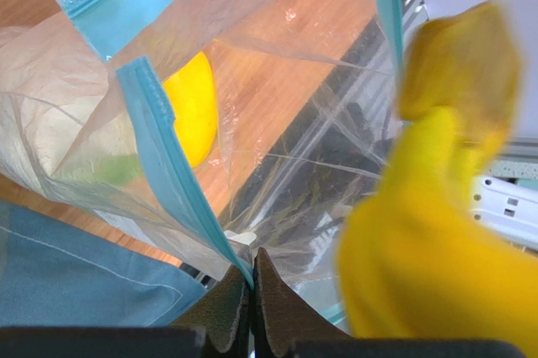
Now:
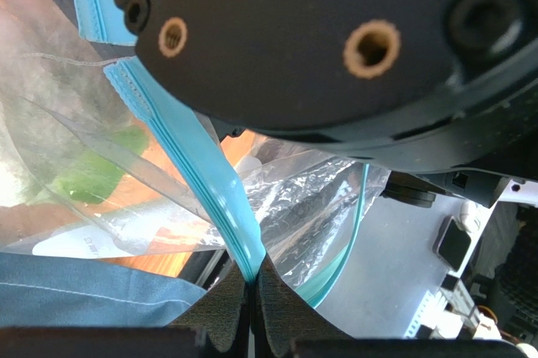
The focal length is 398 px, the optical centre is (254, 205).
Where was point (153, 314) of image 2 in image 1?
[147, 293]
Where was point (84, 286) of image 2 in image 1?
[92, 257]
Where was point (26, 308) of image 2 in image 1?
[46, 260]
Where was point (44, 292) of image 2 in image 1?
[60, 253]
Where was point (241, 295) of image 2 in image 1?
on the gripper
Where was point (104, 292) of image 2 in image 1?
[107, 266]
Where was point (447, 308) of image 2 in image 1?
hidden
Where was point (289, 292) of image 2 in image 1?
on the gripper
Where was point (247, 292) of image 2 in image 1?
on the gripper
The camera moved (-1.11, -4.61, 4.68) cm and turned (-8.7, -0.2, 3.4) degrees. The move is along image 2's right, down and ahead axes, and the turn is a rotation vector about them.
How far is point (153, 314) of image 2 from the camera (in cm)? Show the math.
Match in image 1: (147, 293)
Lens distortion: small
Without the rotation = (147, 293) rotated by (8.7, 0.2, -3.4) degrees = (154, 237)
Disparity in y = 237 - 314 = -77 px
Pixels from centre = 237 - 205 = 32 px
Depth = (focal length * move down - pixels from centre * move ahead) / disparity = (398 * (-4.61) - 32 * 4.68) / (-77) = (-1834.78 - 149.76) / (-77) = -1984.54 / (-77) = 25.8 cm
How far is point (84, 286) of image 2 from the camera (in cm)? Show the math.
Match in image 1: (92, 257)
Lens distortion: small
Without the rotation = (92, 257) rotated by (8.7, 0.2, -3.4) degrees = (97, 206)
Disparity in y = 206 - 286 = -80 px
Pixels from centre = 206 - 205 = 1 px
Depth = (focal length * move down - pixels from centre * move ahead) / disparity = (398 * (-4.61) - 1 * 4.68) / (-80) = (-1834.78 - 4.68) / (-80) = -1839.46 / (-80) = 23.0 cm
